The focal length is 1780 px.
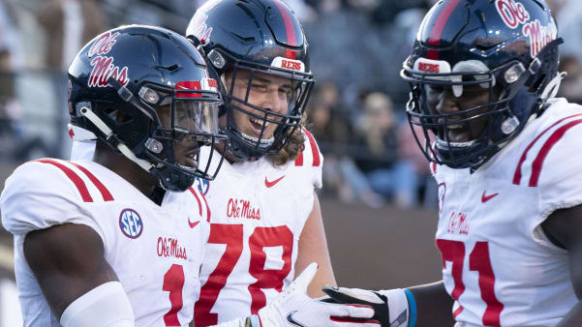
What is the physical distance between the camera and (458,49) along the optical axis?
5537mm

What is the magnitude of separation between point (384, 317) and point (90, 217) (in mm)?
1256

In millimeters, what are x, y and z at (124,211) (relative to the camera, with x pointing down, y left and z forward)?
(152, 530, 5665)

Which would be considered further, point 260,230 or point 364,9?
point 364,9

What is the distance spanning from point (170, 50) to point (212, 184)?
875 millimetres

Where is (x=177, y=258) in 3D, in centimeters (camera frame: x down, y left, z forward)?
(32, 38, 595)

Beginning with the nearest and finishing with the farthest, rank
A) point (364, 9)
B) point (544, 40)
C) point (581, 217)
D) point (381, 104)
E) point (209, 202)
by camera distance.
point (581, 217) < point (544, 40) < point (209, 202) < point (381, 104) < point (364, 9)

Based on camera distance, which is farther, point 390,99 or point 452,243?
point 390,99

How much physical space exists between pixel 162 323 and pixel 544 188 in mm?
1486

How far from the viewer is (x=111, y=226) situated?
5536 millimetres

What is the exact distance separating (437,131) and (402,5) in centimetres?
1365

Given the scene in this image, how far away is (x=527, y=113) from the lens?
5.56m

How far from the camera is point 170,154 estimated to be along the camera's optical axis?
593 centimetres

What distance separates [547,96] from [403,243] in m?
6.36

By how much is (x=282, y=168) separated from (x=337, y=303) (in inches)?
55.4

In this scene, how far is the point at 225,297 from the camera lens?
6.67 metres

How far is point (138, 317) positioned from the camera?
571 centimetres

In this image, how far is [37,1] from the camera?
1793cm

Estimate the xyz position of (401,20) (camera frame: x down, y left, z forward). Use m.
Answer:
(-1.54, -1.19, 19.14)

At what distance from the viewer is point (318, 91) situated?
52.6 feet

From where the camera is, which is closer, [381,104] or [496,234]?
[496,234]

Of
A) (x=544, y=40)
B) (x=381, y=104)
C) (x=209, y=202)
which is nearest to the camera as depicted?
(x=544, y=40)

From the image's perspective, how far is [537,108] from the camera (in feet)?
18.5
